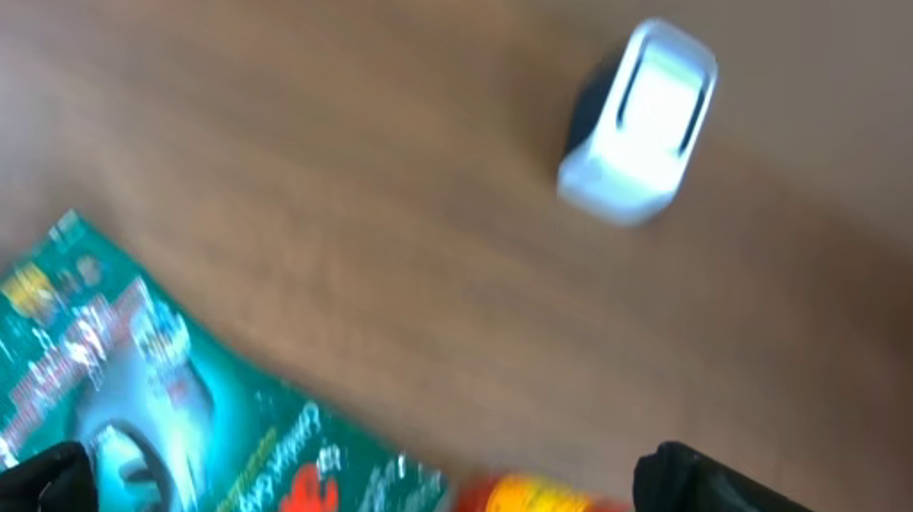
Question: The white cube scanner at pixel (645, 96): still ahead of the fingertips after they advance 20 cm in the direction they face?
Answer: yep

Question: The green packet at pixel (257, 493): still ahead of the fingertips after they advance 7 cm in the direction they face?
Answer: yep

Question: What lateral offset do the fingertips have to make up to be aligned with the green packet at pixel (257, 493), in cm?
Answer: left: 6.9 cm

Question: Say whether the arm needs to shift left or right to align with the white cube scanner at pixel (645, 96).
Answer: right

